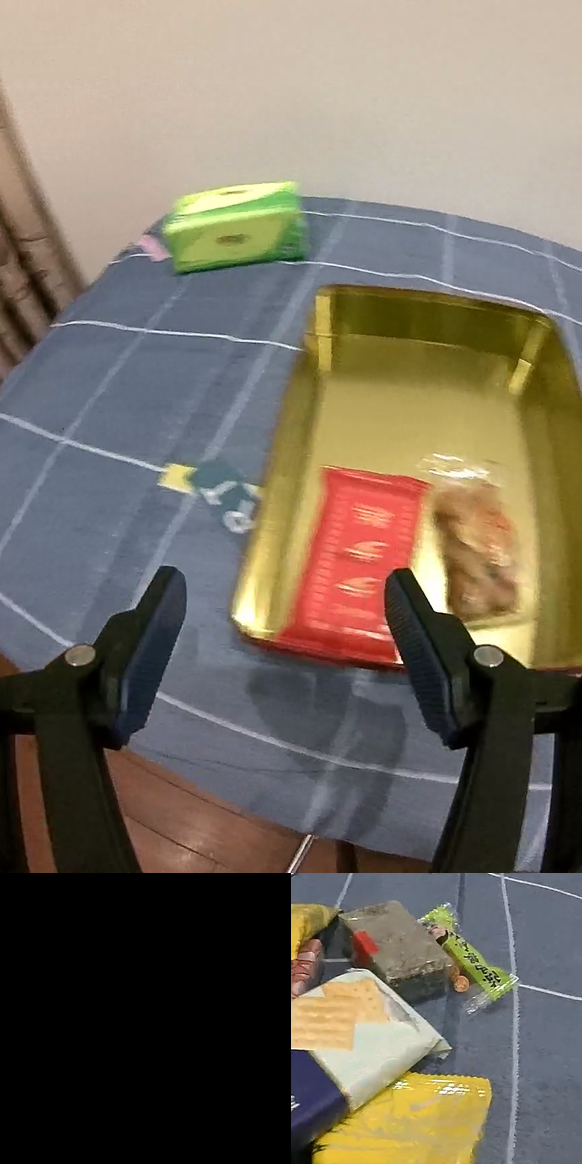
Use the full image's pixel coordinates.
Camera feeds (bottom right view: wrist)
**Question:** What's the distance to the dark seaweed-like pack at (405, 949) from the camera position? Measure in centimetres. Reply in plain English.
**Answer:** The dark seaweed-like pack at (405, 949) appears at a camera distance of 15.8 cm.

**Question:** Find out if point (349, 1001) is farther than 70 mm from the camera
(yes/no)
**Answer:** Yes.

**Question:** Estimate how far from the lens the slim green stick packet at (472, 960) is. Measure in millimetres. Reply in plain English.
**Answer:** The estimated depth of the slim green stick packet at (472, 960) from the camera is 170 mm.

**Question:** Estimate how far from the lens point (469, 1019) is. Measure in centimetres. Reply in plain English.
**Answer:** In camera coordinates, point (469, 1019) has a depth of 17.0 cm.

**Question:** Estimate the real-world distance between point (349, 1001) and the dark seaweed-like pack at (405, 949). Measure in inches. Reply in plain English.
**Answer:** The vector from point (349, 1001) to the dark seaweed-like pack at (405, 949) has a length of 1.7 in.

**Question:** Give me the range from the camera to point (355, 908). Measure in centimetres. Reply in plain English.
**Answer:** From the viewpoint of this photo, point (355, 908) is 21.8 cm away.

